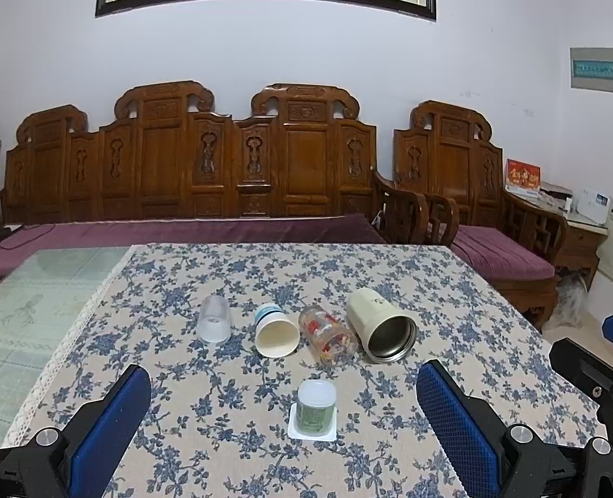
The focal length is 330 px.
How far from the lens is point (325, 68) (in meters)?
1.487

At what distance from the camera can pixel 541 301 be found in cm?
125.0

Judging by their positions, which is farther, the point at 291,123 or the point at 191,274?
the point at 291,123

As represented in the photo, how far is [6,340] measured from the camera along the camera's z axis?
444 millimetres

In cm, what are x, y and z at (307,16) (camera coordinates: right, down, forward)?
(2.3, -117.9, 138.0)

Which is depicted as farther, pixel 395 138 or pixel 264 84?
pixel 395 138

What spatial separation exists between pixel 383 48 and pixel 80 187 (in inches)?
68.50

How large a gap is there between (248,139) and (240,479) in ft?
4.788

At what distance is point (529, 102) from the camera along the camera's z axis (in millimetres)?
1615

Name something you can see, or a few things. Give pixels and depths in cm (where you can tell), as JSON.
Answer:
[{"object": "small green cup", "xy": [316, 408], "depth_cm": 35.4}, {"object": "paper cup", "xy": [276, 332], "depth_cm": 50.9}, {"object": "cream metal tumbler", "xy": [381, 325]}, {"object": "patterned glass", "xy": [327, 343]}, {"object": "carved wooden bench", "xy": [188, 175], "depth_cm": 150.7}, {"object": "clear plastic cup", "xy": [214, 320]}]

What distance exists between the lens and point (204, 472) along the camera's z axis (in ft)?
1.007

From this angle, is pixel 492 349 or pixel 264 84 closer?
pixel 492 349

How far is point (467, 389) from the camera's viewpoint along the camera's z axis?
17.95 inches

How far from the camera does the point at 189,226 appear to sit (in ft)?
4.579

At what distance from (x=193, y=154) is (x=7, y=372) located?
130.7 centimetres

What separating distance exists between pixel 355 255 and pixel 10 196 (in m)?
1.957

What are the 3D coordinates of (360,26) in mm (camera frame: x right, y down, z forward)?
(295, -1153, 1421)

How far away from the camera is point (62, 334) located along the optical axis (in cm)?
49.4
